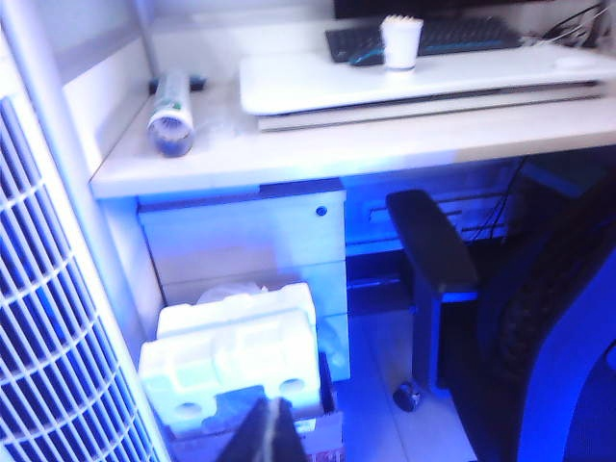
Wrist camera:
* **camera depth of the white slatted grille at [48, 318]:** 0.35 metres
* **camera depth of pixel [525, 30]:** 1.19 metres
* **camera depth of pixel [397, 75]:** 0.86 metres
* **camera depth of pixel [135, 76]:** 0.94 metres
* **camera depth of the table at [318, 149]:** 0.71 metres
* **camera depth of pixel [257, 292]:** 0.88 metres
